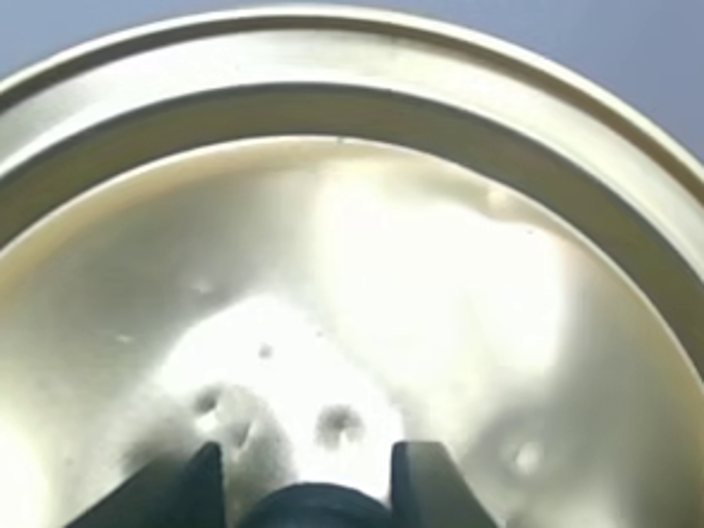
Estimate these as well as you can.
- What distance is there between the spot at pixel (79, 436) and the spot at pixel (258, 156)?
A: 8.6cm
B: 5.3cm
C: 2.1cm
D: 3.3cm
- B
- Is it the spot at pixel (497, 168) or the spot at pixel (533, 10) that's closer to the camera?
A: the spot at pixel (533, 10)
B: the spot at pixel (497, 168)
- B
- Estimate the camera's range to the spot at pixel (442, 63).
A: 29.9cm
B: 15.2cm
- B
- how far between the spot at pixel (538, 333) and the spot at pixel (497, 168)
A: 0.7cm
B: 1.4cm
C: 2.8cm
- C
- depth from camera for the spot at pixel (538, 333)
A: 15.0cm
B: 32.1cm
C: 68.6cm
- A
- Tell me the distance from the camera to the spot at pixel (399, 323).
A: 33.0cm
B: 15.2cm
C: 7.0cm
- B
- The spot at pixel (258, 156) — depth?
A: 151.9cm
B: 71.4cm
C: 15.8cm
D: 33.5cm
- C
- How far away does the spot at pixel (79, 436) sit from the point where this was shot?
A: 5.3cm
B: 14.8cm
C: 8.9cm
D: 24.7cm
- B
